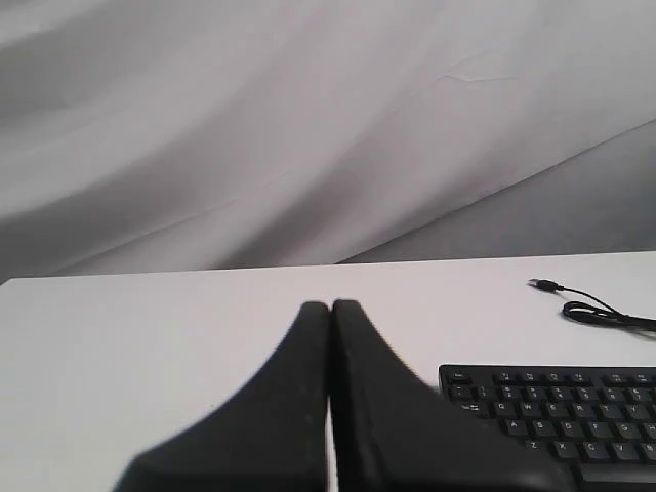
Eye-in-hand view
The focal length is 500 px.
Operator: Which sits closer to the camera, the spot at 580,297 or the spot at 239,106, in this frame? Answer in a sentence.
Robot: The spot at 580,297 is closest.
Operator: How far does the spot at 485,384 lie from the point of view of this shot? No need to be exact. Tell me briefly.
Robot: Estimated at 33cm.
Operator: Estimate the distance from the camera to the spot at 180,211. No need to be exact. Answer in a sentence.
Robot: I'd say 74cm.
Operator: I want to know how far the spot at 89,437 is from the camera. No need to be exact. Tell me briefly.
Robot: Approximately 40cm.
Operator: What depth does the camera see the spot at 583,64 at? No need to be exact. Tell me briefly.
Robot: Approximately 61cm.
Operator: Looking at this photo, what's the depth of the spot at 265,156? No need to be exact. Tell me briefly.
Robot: About 69cm from the camera.
